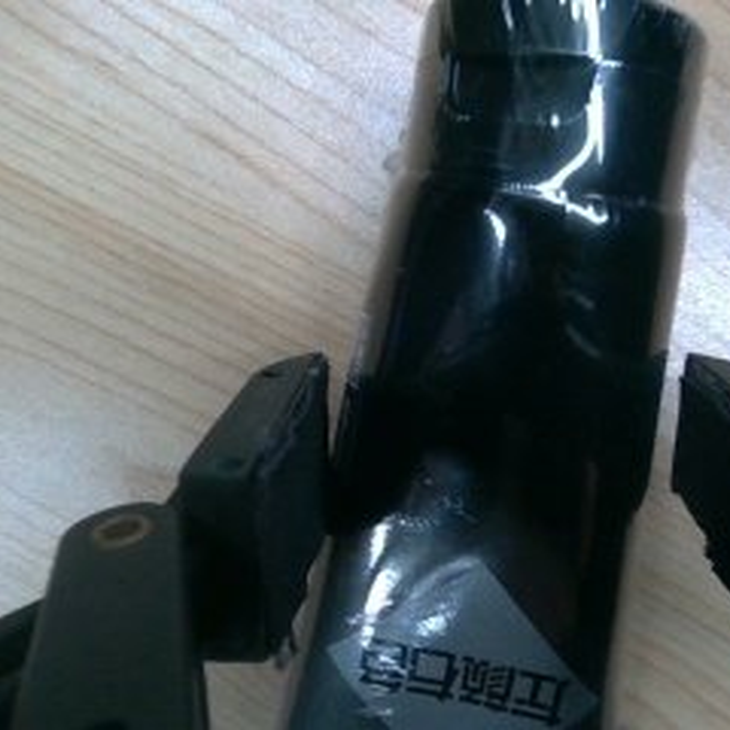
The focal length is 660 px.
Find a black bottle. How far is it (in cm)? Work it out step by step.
Pixel: (497, 418)
Edges: (359, 346), (659, 398)
Size in pixels = √((659 − 359)² + (398 − 346)²) = 304 px
Actual size ≈ 3.5 cm
Depth = focal length × actual size / size in pixels = 660 × 3.5 / 304 = 7.6 cm
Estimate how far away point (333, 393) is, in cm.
11.2
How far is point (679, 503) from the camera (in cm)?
11.5
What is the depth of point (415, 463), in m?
0.08
